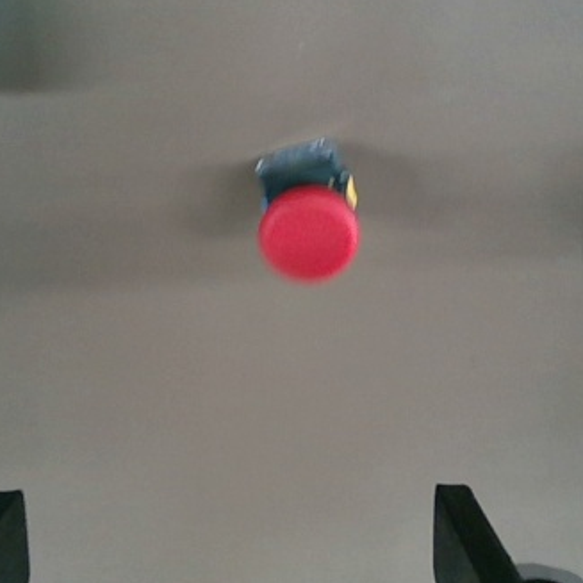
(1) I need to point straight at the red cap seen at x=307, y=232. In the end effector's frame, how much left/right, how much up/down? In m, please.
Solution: 0.021 metres to the right and 0.058 metres up
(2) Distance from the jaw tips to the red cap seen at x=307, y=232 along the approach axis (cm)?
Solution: 9.8 centimetres
